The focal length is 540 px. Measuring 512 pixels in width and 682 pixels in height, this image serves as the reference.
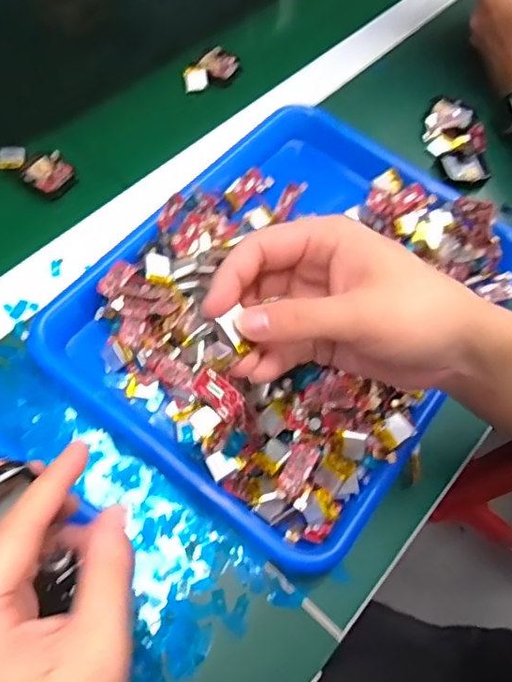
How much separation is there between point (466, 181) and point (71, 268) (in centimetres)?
36.2

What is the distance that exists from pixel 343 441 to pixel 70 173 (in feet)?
1.001

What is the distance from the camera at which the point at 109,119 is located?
0.495 metres

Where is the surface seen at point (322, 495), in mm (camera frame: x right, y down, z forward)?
(40, 95, 328)

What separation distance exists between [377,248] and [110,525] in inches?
6.85

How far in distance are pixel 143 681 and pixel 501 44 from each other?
60.0 centimetres

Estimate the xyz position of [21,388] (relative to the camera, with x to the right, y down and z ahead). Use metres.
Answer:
(-0.161, 0.033, 0.360)

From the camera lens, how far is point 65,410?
362 millimetres

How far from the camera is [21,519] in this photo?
0.686ft

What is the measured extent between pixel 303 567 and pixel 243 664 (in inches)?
2.61

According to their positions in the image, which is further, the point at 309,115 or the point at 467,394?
the point at 309,115

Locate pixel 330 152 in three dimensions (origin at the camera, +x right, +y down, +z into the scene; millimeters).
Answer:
(64, -162, 486)

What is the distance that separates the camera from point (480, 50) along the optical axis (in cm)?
55.9

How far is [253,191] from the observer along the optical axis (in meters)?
0.459

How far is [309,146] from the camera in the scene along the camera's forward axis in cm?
48.7

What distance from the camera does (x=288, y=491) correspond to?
12.70 inches

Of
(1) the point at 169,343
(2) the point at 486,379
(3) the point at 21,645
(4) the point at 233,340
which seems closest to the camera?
(3) the point at 21,645

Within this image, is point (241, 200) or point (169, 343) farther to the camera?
point (241, 200)

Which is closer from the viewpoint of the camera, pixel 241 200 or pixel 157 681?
pixel 157 681

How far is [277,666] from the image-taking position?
307 millimetres

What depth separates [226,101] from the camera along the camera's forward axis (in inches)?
21.40

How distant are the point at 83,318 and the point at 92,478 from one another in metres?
0.112

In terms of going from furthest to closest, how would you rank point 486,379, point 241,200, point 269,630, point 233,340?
point 241,200
point 269,630
point 486,379
point 233,340
